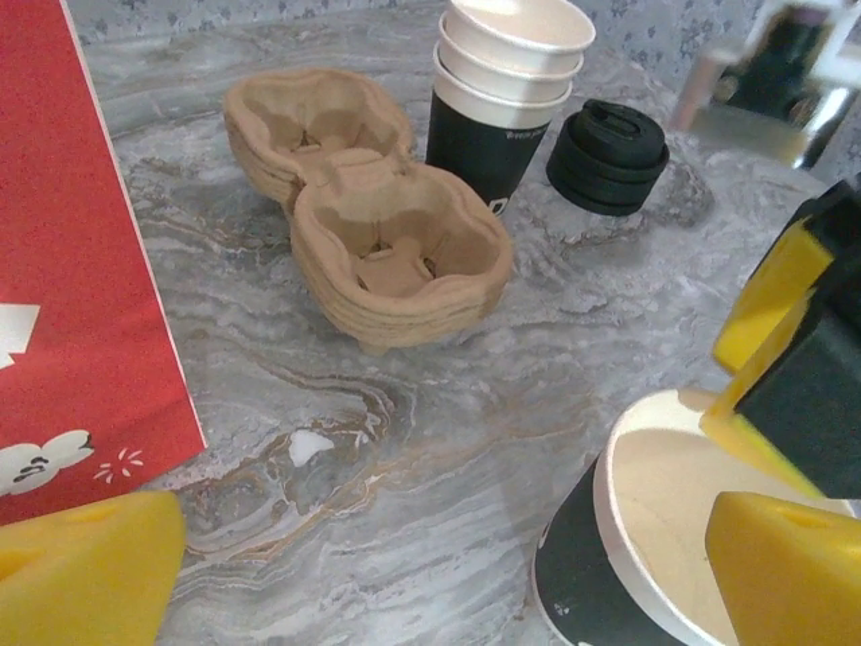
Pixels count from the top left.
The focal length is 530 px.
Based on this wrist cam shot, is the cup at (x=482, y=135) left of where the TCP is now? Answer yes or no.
no
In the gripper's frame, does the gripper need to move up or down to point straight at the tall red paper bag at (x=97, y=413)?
down
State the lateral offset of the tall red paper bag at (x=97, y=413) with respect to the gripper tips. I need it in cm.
left by 12.2
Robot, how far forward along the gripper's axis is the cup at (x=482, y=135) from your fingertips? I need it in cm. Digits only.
26.7
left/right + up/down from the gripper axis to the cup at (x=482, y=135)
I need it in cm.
right by 2.3, then up by 3.7
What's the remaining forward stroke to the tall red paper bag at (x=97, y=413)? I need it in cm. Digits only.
8.3
